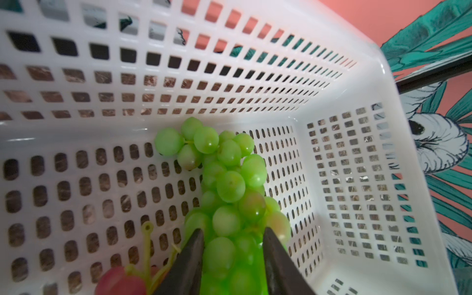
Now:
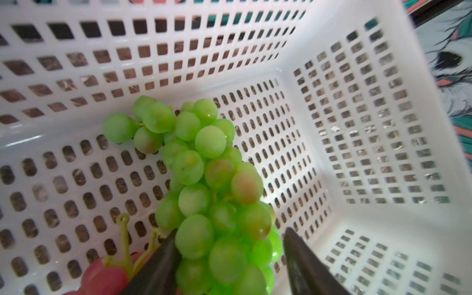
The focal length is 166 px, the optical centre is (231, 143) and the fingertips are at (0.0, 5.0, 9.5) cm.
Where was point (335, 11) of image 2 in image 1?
[350, 90]
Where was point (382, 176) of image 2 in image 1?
[372, 232]
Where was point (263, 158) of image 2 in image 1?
[275, 194]
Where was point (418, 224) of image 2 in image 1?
[400, 281]
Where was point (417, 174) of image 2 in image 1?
[402, 237]
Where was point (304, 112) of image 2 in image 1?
[310, 161]
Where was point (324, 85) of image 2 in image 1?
[331, 142]
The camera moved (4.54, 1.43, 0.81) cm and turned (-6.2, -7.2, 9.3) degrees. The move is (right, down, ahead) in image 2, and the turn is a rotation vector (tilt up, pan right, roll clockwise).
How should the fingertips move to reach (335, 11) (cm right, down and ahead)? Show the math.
Match in image 1: (350, 90)
Lens distortion: small
Without the rotation = (350, 90) rotated by (6.2, 7.2, -9.3) degrees = (379, 39)
Parallax in x = 379 - 335 = 44 px
Pixels from centre = 379 - 231 = 148 px
Depth = (focal length · move right - pixels from centre · move ahead) / parallax = (166 · 4.54 - 148 · 0.81) / 44 = (753.64 - 119.88) / 44 = 633.76 / 44 = 14.4 cm
Right of the camera ≈ 9.0 cm
Down from the camera ≈ -10.7 cm
From the fingertips = (right, down, depth) - fingertips = (9.0, -10.7, 14.4) - (0.0, 5.0, 9.5) = (9.0, -15.7, 4.9) cm
Would closing now pinch that exact spot? no
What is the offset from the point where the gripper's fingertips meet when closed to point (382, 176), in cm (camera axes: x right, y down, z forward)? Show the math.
Match in image 1: (372, 232)
Lens distortion: small
Without the rotation = (372, 232) rotated by (6.2, 7.2, -9.3) degrees = (417, 193)
Parallax in x = 417 - 382 = 35 px
Pixels from centre = 417 - 231 = 186 px
Depth = (focal length · move right - pixels from centre · move ahead) / parallax = (166 · 4.54 - 186 · 0.81) / 35 = (753.64 - 150.66) / 35 = 602.98 / 35 = 17.2 cm
Right of the camera ≈ 15.7 cm
Down from the camera ≈ 3.2 cm
From the fingertips = (right, down, depth) - fingertips = (15.7, 3.2, 17.2) - (0.0, 5.0, 9.5) = (15.7, -1.8, 7.7) cm
Would closing now pinch that exact spot? no
